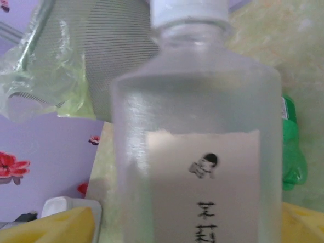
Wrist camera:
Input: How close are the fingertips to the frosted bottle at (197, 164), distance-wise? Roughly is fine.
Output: 4 cm
